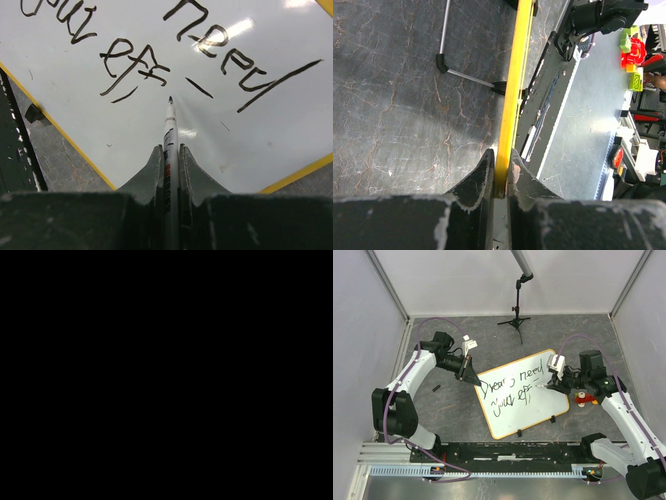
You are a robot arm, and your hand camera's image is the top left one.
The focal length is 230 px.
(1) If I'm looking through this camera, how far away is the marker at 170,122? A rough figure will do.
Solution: That's 0.16 m.
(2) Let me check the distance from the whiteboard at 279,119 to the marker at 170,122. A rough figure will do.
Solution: I'd say 0.09 m.
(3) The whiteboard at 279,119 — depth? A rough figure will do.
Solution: Roughly 0.17 m from the viewpoint.
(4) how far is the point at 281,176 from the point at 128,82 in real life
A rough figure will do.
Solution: They're about 0.16 m apart.
